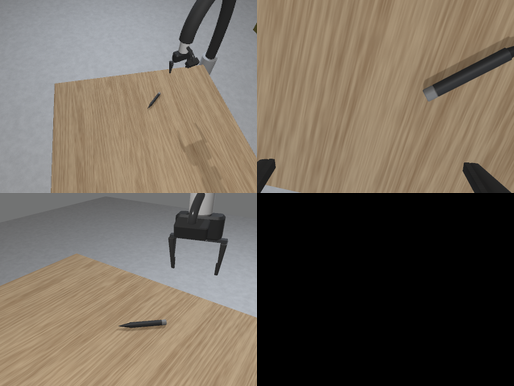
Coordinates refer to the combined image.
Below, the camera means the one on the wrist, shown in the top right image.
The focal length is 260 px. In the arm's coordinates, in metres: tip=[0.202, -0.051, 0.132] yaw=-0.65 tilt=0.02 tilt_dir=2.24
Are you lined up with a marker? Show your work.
Marker: pixel (473, 71)
Where the gripper would land: (374, 69)
Gap right in the picture ~ 0.103 m
Gap up in the picture ~ 0.005 m
Picture right, in the arm's axes = (cos(yaw), sin(yaw)) = (cos(-0.65), sin(-0.65)) = (0.796, -0.605)
Picture up, in the arm's axes = (-sin(yaw), cos(yaw)) = (0.605, 0.796)
Move = gap right * picture right + gap up * picture up = 0.103 * (0.796, -0.605) + 0.005 * (0.605, 0.796) = (0.085, -0.058) m
Goal = tip + move = (0.202, -0.051) + (0.085, -0.058) = (0.287, -0.109) m
Distance to move = sqrt(0.085**2 + (-0.058)**2) = 0.103 m
Lined up (within 0.02 m)? 0.103 >= 0.02, so no
